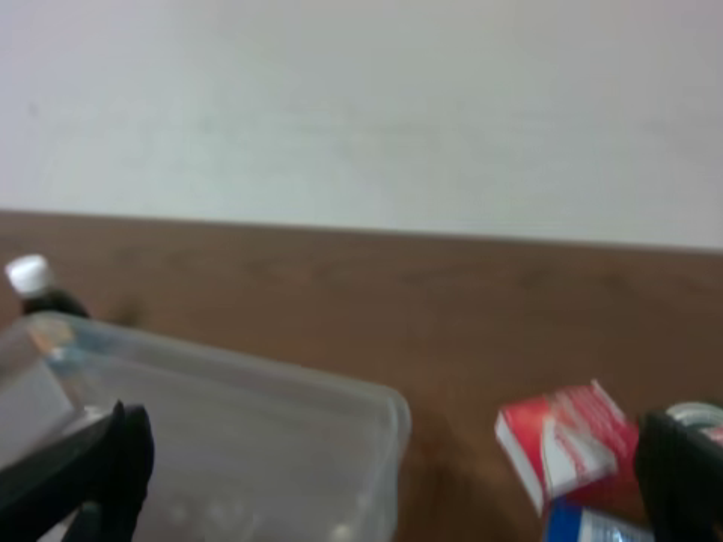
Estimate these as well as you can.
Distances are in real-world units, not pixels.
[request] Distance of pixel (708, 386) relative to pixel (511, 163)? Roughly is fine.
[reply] It's about 300 millimeters.
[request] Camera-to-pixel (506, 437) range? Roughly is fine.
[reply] Looks like 342 millimeters.
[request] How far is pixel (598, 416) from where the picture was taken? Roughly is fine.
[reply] Somewhere near 328 millimeters.
